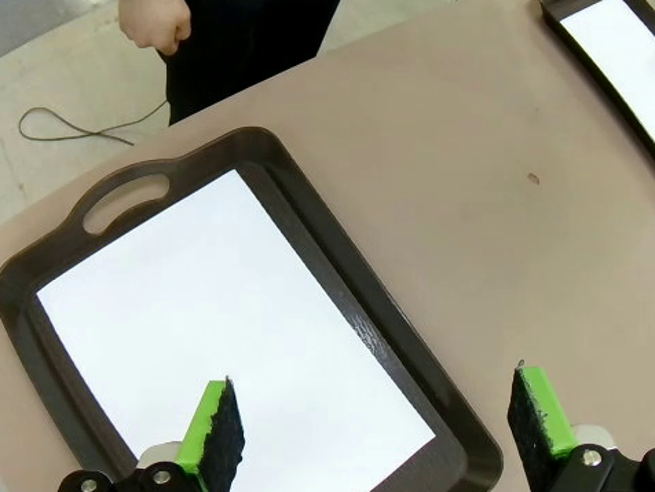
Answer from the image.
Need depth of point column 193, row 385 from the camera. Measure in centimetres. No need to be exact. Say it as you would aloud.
Thirty-eight centimetres
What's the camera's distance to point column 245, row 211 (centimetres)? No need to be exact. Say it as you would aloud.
Forty-three centimetres
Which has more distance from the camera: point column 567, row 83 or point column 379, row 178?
Point column 567, row 83
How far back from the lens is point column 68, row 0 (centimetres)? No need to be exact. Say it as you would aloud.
One hundred forty-four centimetres
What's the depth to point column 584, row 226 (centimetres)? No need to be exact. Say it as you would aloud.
Fifty-two centimetres
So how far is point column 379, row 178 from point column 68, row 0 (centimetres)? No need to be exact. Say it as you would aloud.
One hundred fifty-seven centimetres
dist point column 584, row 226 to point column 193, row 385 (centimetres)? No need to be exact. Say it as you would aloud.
Forty-four centimetres
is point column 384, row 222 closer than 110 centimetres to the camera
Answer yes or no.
Yes
